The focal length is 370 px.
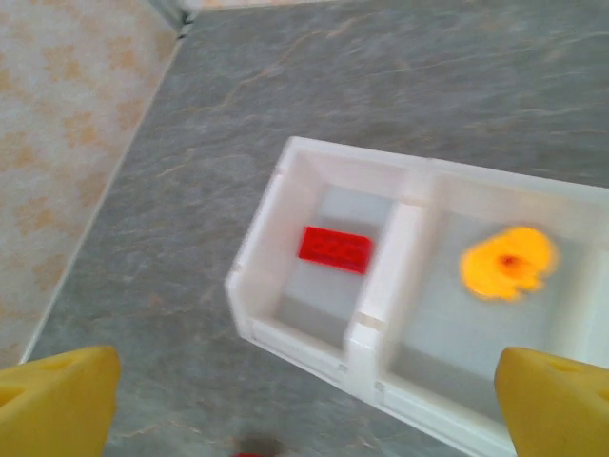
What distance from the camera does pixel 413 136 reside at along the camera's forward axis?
14.48 inches

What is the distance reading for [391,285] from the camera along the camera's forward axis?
0.248 meters

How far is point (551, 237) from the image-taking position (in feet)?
0.923

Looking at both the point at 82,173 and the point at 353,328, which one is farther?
the point at 82,173

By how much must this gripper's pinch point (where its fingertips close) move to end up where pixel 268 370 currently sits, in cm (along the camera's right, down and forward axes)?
(-3.7, 10.1, 25.3)

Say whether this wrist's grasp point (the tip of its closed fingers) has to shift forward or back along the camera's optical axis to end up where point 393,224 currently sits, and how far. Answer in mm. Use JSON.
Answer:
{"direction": "forward", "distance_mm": 170}

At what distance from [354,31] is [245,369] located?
15.76 inches

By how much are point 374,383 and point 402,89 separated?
29.2 centimetres

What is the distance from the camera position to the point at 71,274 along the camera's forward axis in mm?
506

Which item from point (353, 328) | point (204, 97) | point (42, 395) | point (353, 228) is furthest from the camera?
point (204, 97)

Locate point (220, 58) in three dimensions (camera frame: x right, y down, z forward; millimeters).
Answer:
(-127, -240, 533)

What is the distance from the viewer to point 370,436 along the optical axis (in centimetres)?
29.5

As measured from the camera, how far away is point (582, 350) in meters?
0.197

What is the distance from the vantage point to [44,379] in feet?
0.237

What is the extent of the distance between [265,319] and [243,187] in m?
0.169

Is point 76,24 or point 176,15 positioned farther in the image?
point 176,15

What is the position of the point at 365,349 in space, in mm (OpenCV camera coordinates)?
(38, 81, 243)

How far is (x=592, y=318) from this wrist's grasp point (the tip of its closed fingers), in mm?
187

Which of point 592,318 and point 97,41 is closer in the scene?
point 592,318

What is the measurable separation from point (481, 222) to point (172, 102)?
0.454 m

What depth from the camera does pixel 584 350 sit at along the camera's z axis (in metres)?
0.196

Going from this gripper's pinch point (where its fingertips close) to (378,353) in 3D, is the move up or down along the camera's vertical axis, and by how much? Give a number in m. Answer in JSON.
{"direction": "down", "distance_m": 0.050}

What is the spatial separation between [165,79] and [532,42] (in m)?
0.491

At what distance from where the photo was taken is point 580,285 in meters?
0.252

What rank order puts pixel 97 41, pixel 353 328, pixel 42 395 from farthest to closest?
pixel 97 41 → pixel 353 328 → pixel 42 395

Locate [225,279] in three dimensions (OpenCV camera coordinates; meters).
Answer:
(-0.090, 0.058, 0.401)

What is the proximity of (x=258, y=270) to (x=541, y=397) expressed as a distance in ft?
0.845
